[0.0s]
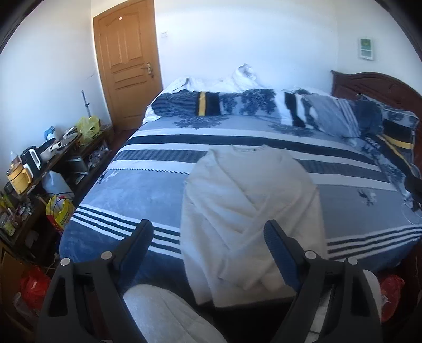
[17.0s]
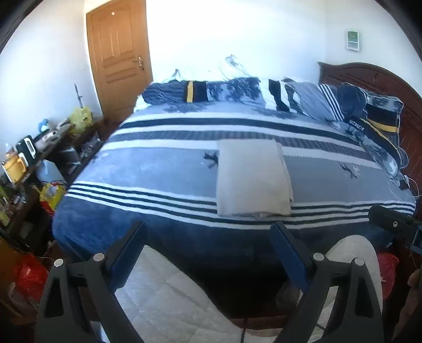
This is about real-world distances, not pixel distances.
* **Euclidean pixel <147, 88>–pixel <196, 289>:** 50.8 inches
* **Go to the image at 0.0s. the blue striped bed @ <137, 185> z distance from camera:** 22.9 inches
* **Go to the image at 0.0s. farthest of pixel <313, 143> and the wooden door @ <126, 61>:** the wooden door @ <126, 61>
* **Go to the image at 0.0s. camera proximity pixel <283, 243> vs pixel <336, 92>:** pixel <283, 243>
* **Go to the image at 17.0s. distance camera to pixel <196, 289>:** 9.8 inches
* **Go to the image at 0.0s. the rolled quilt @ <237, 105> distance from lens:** 41.0 inches
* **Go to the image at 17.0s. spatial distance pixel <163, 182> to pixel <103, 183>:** 9.6 inches
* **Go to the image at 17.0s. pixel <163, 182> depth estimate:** 19.9 inches
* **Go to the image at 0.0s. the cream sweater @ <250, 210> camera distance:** 17.7 inches
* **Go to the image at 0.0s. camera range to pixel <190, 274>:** 13.1 inches
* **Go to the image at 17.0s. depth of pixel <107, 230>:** 14.5 inches
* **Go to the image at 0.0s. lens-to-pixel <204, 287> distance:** 12.2 inches
